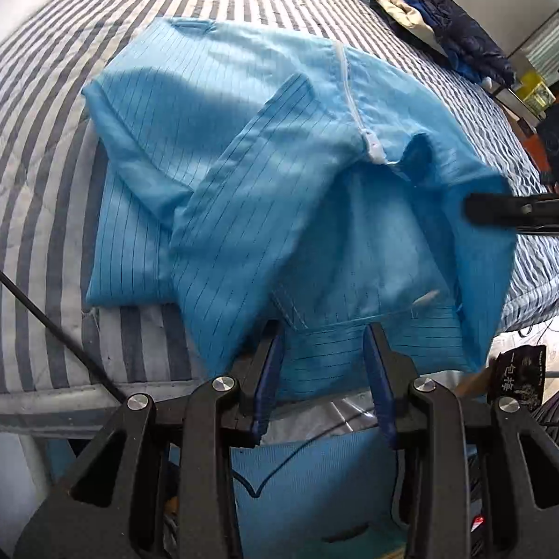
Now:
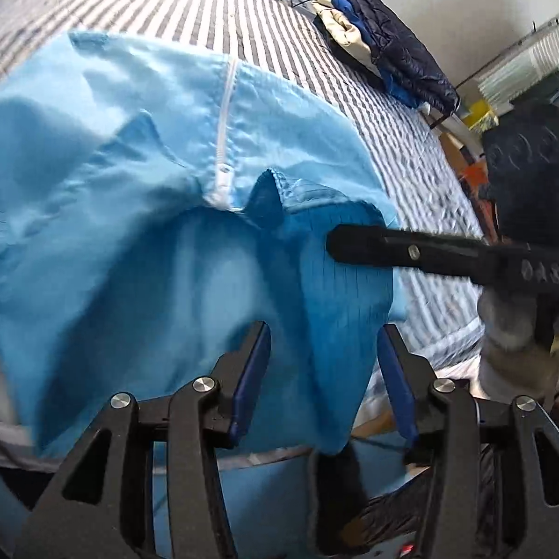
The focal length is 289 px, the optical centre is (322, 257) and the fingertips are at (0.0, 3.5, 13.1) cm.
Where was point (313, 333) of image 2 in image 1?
[460, 268]
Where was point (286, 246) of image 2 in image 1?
[432, 193]
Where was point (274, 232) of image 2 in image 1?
[421, 182]
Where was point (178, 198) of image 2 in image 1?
[352, 152]
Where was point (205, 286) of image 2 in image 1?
[375, 229]
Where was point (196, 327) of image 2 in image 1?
[374, 263]
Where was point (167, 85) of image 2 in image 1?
[294, 64]
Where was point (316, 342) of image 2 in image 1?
[463, 275]
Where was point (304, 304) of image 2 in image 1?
[453, 243]
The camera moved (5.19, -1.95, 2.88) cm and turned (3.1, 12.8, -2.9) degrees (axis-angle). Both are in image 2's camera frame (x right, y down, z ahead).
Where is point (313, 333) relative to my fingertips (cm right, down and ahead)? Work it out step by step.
In image 1: (460, 268)
Lens distortion: too large to triangulate
Estimated depth ≈ 14.3 cm
Right of the camera = (x − centre x) × depth ÷ focal length = (313 − 322) × 14.3 ÷ 289 = -0.4 cm
Down from the camera = (y − centre y) × depth ÷ focal length = (333 − 257) × 14.3 ÷ 289 = 3.8 cm
From the fingertips = (right, down, depth) − fingertips = (-0.4, 3.8, 14.3) − (0.0, 3.5, 13.1) = (-0.4, 0.3, 1.2) cm
Between the fingers? maybe
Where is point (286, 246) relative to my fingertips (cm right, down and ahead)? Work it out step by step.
In image 1: (432, 193)
Lens distortion: too large to triangulate
Estimated depth ≈ 15.2 cm
Right of the camera = (x − centre x) × depth ÷ focal length = (286 − 322) × 15.2 ÷ 289 = -1.9 cm
Down from the camera = (y − centre y) × depth ÷ focal length = (246 − 257) × 15.2 ÷ 289 = -0.6 cm
From the fingertips = (right, down, depth) − fingertips = (-1.9, -0.6, 15.2) − (0.0, 3.5, 13.1) = (-1.9, -4.1, 2.1) cm
Between the fingers? no
